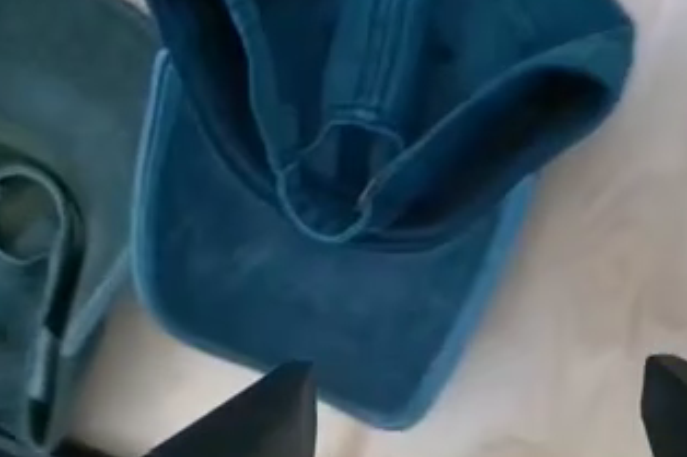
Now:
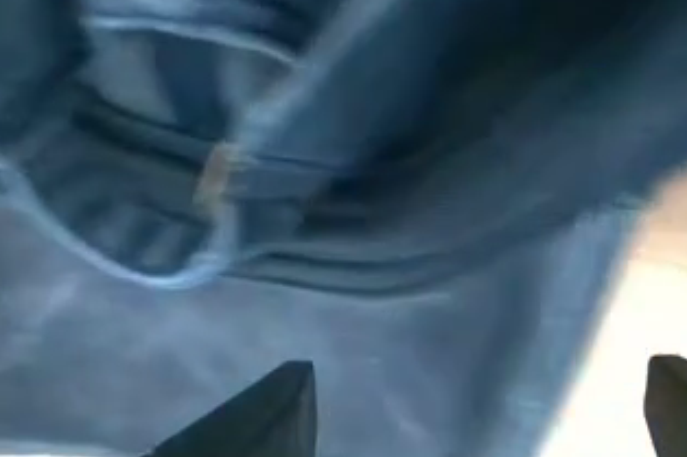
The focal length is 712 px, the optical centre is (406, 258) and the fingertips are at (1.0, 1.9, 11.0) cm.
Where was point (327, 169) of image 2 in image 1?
[410, 196]
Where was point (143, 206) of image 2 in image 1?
[321, 208]
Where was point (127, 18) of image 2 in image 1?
[348, 120]
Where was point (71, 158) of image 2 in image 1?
[295, 182]
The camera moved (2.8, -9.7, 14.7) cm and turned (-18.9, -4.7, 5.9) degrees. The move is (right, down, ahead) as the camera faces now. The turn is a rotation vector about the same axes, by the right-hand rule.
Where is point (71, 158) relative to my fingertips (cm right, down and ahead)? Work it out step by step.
Same point in image 1: (295, 182)
Lens distortion: small
Corrected for the turn = (295, 182) rotated by (18.9, 4.7, -5.9) degrees = (326, -61)
Disparity in x = 326 - 71 = 255 px
Pixels from centre = 326 - 406 = -80 px
Depth = (focal length * move right - pixels from centre * move ahead) / disparity = (712 * 2.8 - (-80) * 14.7) / 255 = (1993.6 - (-1176)) / 255 = 3169.6 / 255 = 12.4 cm
Right of the camera = (x - centre x) * depth / focal length = (71 - 406) * 12.4 / 712 = -5.8 cm
Down from the camera = (y - centre y) * depth / focal length = (158 - 258) * 12.4 / 712 = -1.7 cm
From the fingertips = (right, down, depth) - fingertips = (-5.8, -1.7, 12.4) - (1.0, 1.9, 11.0) = (-6.8, -3.6, 1.4) cm
Would closing now pinch that exact spot? no
